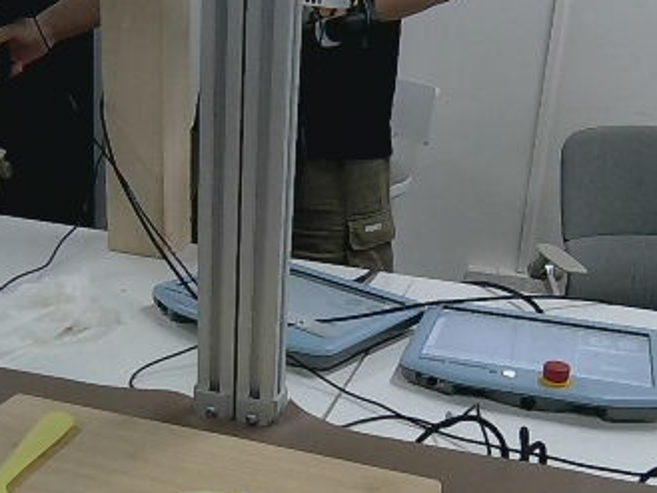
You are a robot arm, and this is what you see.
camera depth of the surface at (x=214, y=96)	63.3 cm.
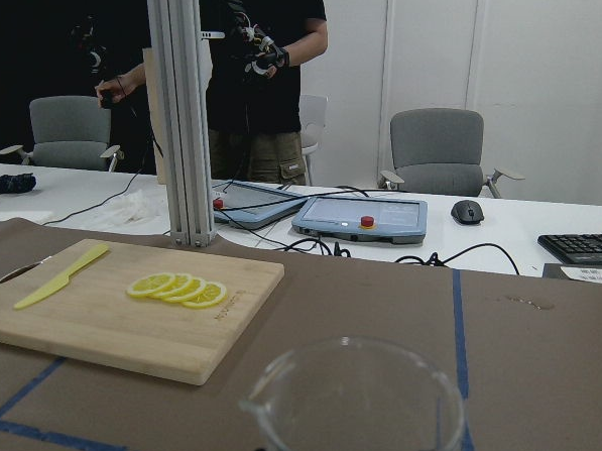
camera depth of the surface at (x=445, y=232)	105.6 cm.
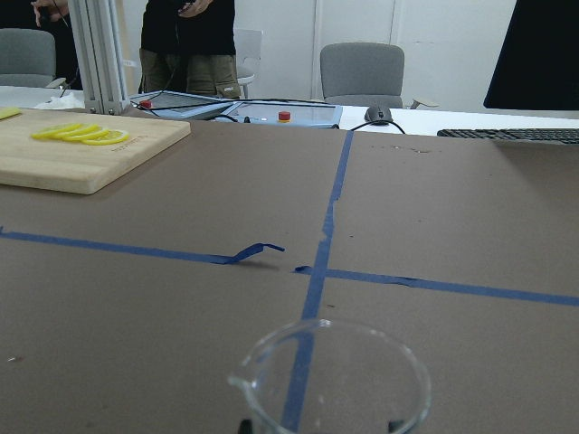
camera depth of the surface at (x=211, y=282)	29.1 cm.
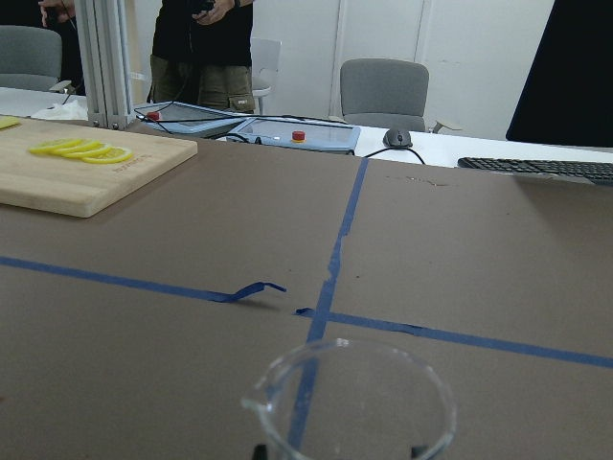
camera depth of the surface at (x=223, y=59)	157.9 cm.
